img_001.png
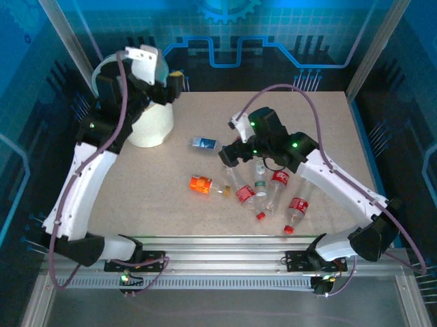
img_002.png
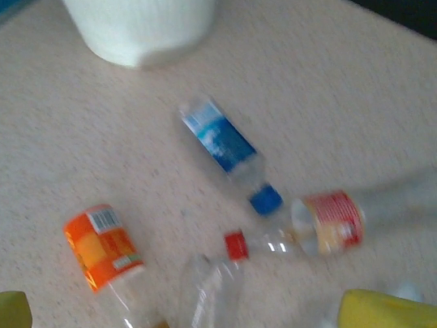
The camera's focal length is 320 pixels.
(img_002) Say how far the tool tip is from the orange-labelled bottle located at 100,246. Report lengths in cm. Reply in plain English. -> The orange-labelled bottle located at 100,246 is 23.1cm away.
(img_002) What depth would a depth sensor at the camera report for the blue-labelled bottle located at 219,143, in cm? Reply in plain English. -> That's 34.8cm.
